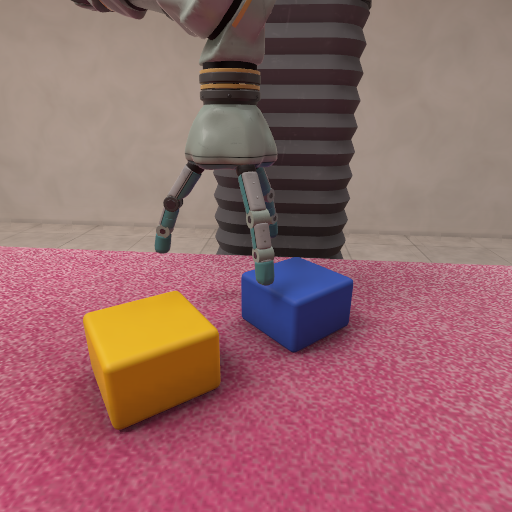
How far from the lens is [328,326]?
0.370 m

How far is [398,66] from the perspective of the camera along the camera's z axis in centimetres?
283.9

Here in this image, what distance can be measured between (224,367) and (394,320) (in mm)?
210

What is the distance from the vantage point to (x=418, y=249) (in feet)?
9.708

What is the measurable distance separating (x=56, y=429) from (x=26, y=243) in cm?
330.4

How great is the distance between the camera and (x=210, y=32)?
310 mm

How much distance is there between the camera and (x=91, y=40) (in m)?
2.957

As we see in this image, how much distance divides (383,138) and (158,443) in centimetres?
323.5

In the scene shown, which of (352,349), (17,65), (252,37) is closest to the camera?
(252,37)

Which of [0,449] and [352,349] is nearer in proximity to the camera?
[0,449]

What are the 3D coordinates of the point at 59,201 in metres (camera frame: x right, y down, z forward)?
(-1.950, -0.541, 3.493)

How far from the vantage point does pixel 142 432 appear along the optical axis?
261mm

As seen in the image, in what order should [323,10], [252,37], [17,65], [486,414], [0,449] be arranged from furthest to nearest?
[17,65], [323,10], [252,37], [486,414], [0,449]

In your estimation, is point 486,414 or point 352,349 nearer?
point 486,414

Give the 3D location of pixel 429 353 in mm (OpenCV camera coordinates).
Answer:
(174, 98, 354)

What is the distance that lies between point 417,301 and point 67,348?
0.414 m

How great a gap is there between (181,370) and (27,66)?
12.541 ft

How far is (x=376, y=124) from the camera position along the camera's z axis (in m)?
3.005

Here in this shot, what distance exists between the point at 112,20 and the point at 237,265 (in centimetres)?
324.6

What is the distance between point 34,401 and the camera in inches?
11.37

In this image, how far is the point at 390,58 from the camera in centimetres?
282.4

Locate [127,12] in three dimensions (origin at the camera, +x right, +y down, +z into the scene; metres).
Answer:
(-0.149, -0.282, 0.408)

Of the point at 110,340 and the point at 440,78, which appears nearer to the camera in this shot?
the point at 110,340
